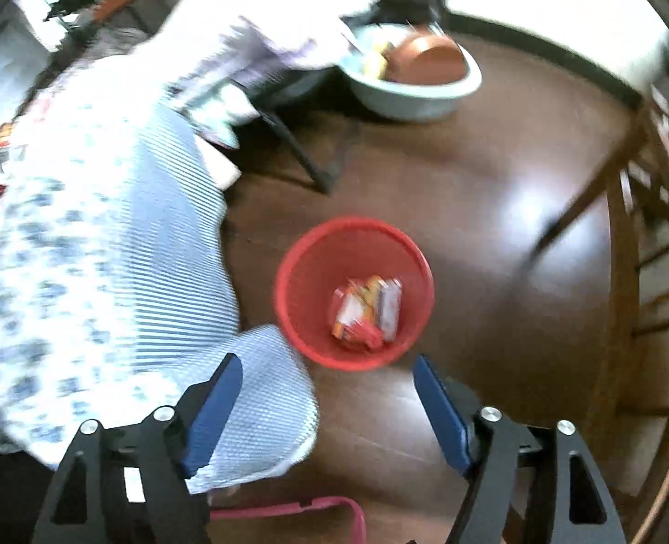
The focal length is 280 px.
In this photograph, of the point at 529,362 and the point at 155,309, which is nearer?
the point at 155,309

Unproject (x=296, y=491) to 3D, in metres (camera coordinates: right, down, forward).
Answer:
(-0.073, 0.435, 0.437)

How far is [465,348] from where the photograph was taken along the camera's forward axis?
476mm

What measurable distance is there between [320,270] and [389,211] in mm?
230

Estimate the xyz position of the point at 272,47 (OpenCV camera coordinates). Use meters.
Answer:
(-0.079, -0.293, 0.278)

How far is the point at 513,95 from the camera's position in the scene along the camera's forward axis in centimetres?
66.3

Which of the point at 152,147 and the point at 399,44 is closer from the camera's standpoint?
the point at 152,147

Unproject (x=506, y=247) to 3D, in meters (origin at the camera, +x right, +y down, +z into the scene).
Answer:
(0.362, -0.054, 0.520)

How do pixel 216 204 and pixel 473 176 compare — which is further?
pixel 473 176

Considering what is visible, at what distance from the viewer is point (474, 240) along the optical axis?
1.774 ft

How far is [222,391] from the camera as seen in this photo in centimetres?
8.8

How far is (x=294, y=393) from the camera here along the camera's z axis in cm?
33.8

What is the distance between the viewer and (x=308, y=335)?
1.366 ft

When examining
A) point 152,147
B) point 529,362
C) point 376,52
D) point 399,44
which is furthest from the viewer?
point 376,52

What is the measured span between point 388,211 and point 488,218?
22.4 cm

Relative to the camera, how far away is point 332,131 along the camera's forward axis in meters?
0.72

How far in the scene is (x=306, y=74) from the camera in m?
0.39

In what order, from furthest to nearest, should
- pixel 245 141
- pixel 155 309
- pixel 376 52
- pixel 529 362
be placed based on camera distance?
pixel 245 141 > pixel 376 52 > pixel 529 362 > pixel 155 309

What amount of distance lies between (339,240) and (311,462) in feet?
1.37

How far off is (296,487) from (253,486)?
9.8 cm

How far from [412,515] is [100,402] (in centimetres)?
55.1

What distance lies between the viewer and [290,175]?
692mm

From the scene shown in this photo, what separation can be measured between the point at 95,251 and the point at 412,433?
0.54 meters
